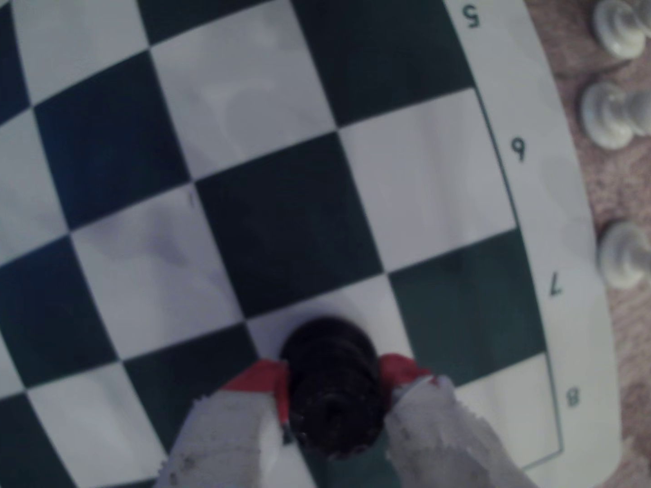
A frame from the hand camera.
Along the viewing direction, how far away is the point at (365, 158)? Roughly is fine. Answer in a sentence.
That's 132 millimeters.
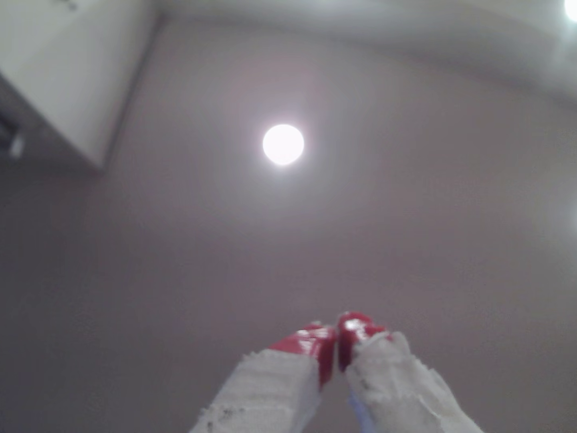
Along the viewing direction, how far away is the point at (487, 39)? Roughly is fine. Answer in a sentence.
That's 877 millimeters.
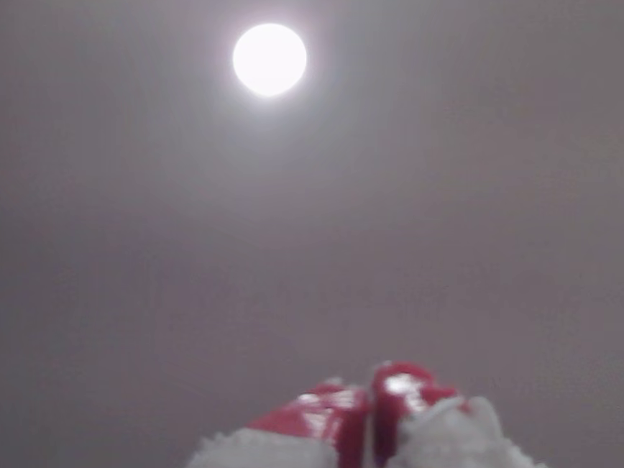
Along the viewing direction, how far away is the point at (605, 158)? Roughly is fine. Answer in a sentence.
That's 927 millimeters.
